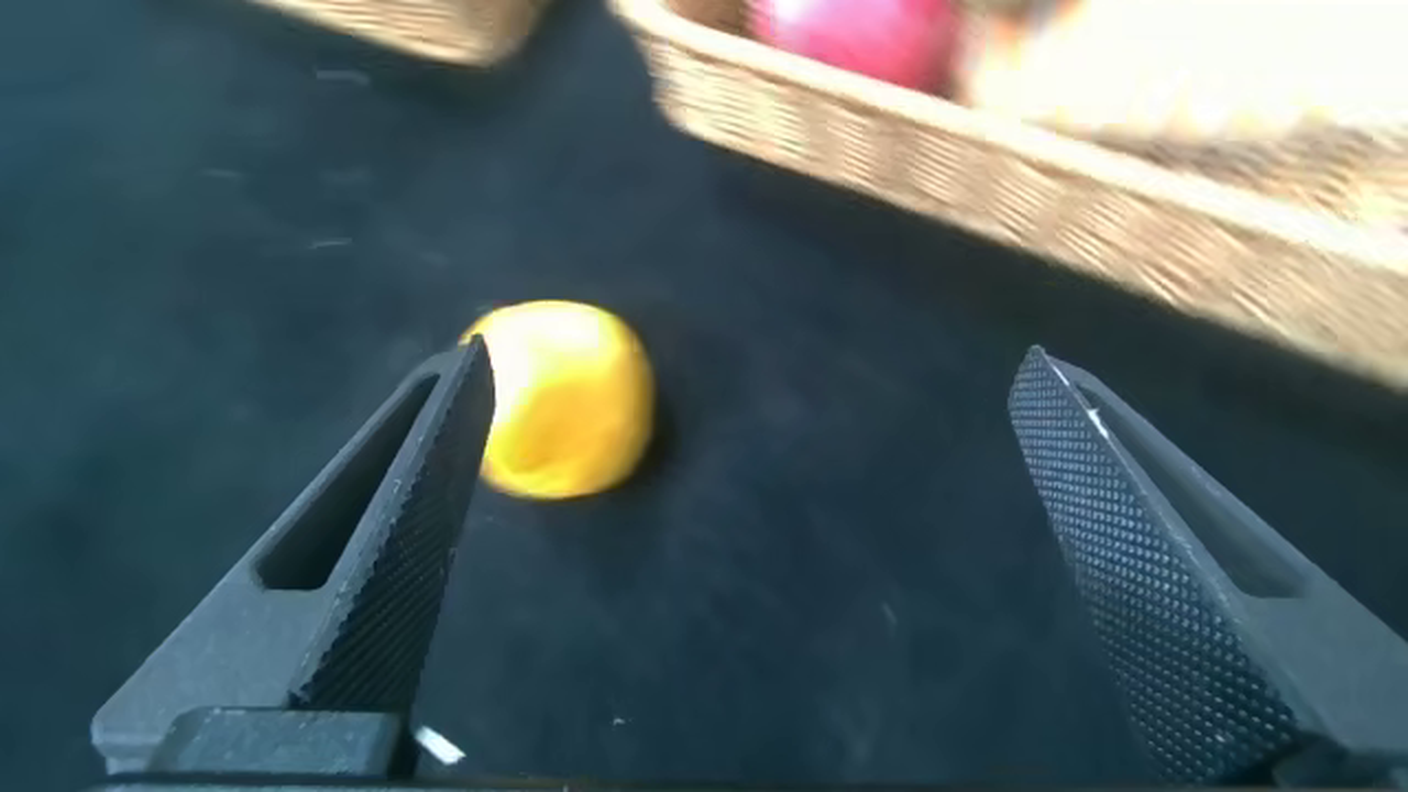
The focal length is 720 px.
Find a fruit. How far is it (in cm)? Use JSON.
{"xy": [575, 386], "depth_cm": 23.7}
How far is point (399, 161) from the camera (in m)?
0.35
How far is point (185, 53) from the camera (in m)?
0.40
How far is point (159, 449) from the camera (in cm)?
34.7
